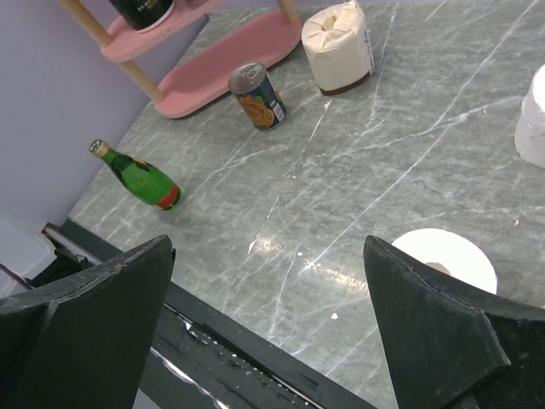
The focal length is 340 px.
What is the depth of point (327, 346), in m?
0.442
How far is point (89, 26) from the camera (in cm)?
63.6
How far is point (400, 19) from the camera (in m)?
0.671
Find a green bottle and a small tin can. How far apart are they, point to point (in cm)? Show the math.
Green bottle: pixel (142, 179), depth ≈ 59.3 cm
Small tin can: pixel (250, 85), depth ≈ 57.9 cm
Difference in the image plane ≈ 25.2 cm
Depth difference = 59.3 - 57.9 = 1.4 cm
Distance = √(difference in the image plane² + depth difference²) = √(25.2² + 1.4²) = 25.2 cm
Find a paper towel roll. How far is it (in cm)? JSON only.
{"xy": [436, 247], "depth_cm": 35.0}
